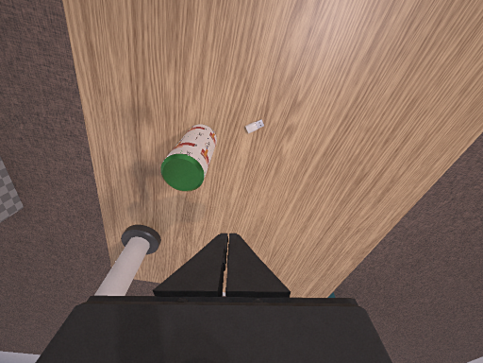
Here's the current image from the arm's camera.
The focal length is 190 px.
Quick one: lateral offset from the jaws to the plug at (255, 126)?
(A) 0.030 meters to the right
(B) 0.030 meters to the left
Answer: A
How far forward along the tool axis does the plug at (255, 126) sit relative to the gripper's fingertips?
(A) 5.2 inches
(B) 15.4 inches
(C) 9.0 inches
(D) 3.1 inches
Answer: C
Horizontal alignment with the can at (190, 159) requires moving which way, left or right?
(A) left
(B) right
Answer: A
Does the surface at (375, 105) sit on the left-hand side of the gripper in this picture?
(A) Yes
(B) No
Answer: B
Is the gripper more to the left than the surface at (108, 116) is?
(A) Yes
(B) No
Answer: B
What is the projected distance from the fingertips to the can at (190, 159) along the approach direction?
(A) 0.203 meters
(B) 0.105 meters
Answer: B
